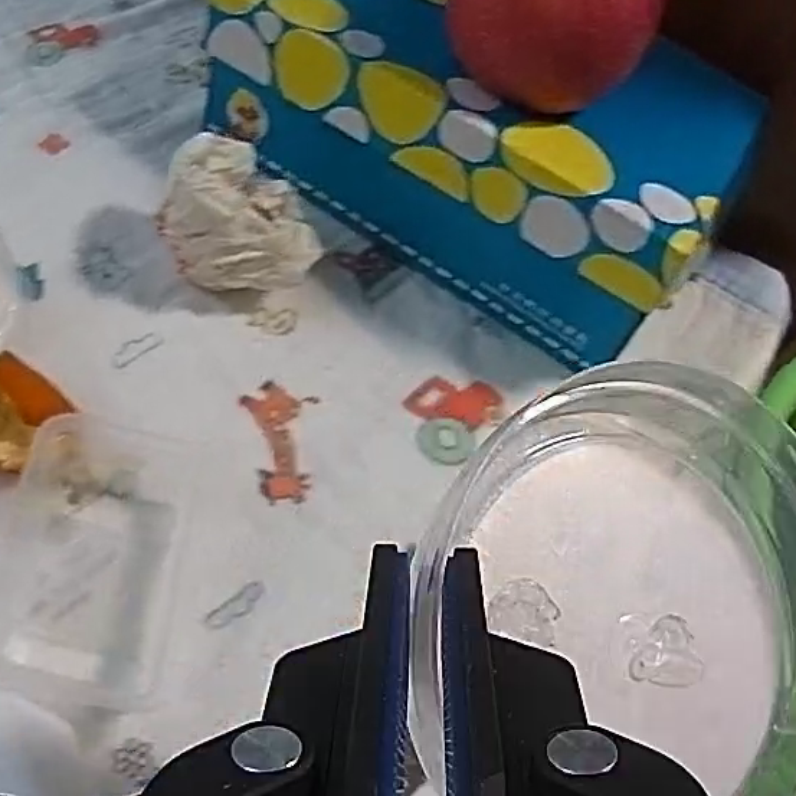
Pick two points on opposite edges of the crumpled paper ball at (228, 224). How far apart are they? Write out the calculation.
True size ≈ 6.6 cm
Edges: (170, 164), (290, 289)
Apparent size = √((290 − 170)² + (289 − 164)²) = 173 px
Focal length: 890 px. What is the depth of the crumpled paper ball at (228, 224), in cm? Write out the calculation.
Distance = focal length × true size ÷ apparent size = 890 × 6.6 ÷ 173 = 34.0 cm
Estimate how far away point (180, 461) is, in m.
0.30
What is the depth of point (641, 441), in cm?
16.6
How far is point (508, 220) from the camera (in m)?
0.33
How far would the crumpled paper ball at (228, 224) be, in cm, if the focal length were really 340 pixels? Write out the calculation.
Distance = focal length × true size ÷ apparent size = 340 × 6.6 ÷ 173 = 13.0 cm
